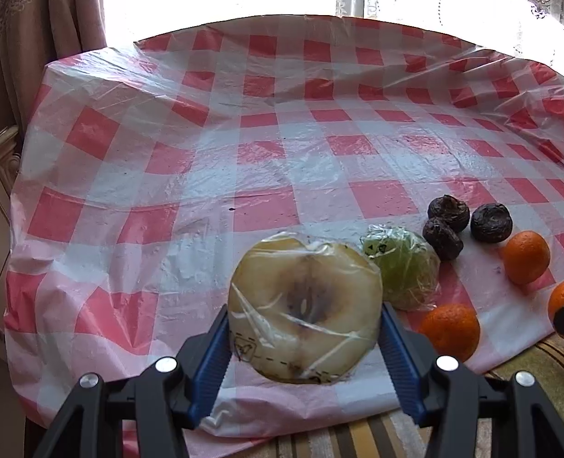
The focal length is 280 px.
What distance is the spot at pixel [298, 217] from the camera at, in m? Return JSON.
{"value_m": 0.244}
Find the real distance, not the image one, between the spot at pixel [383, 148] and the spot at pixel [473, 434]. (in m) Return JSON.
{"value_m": 0.341}
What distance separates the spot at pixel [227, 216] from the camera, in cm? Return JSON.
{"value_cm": 25.1}
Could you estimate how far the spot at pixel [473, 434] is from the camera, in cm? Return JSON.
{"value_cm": 3.9}
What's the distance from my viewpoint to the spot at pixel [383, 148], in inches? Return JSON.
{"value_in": 13.1}
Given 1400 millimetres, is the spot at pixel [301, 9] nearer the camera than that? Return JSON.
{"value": true}
